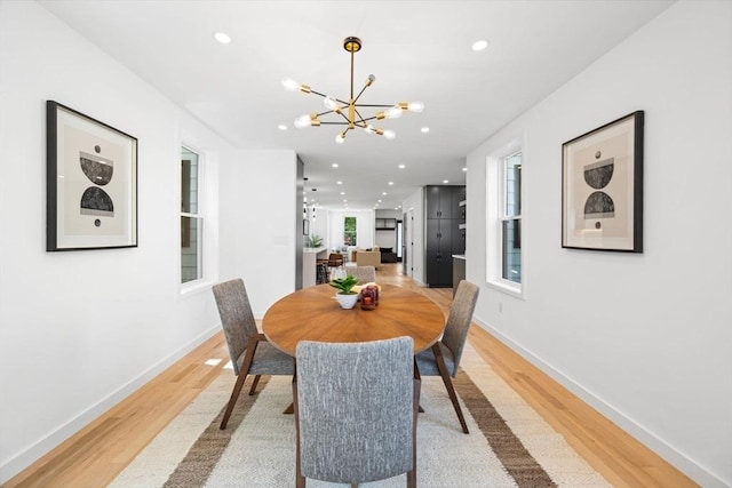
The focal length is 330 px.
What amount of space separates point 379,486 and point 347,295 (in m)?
1.03

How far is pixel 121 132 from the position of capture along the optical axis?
2.39 meters

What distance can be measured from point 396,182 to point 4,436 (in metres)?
6.89

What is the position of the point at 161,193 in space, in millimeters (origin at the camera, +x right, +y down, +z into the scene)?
(-1832, -451, 2934)

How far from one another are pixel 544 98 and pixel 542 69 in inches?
22.9

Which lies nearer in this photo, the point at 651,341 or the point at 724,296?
the point at 724,296

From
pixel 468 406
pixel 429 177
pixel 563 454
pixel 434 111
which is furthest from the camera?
pixel 429 177

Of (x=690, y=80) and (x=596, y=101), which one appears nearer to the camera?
(x=690, y=80)

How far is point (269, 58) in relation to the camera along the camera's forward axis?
2305 mm

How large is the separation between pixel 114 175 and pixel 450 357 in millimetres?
2627

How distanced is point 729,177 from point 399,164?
4363 millimetres

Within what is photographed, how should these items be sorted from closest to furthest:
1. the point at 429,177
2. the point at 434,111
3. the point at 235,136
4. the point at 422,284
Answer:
the point at 434,111
the point at 235,136
the point at 429,177
the point at 422,284

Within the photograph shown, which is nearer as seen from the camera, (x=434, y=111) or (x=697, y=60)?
(x=697, y=60)

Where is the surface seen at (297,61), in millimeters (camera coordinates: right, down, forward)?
(-484, -1301, 2324)

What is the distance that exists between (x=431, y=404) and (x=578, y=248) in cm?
161

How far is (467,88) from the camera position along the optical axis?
275 cm

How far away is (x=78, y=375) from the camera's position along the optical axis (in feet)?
6.72

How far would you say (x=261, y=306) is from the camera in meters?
4.72

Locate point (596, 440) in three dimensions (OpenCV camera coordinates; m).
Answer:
(1.38, 1.18, 1.96)

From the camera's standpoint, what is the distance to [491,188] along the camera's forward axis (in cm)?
428

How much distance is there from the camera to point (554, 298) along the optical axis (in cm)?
284

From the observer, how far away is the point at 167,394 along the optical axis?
2.49 m

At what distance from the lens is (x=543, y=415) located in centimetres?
223
